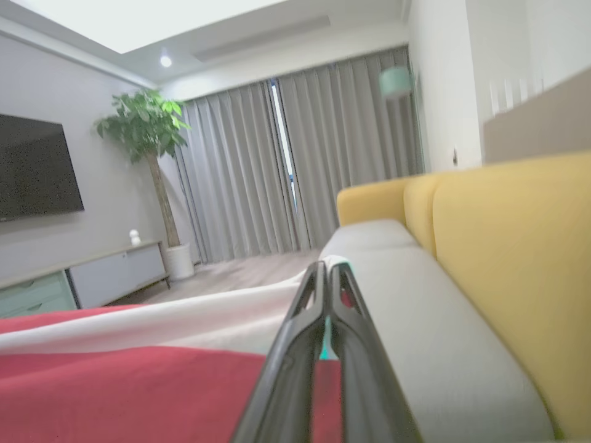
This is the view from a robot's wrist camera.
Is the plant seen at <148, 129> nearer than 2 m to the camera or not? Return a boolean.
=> False
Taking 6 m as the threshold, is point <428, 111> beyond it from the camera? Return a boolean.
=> False
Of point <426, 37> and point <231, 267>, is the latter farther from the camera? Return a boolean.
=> True
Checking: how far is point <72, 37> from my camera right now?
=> 2.79 m
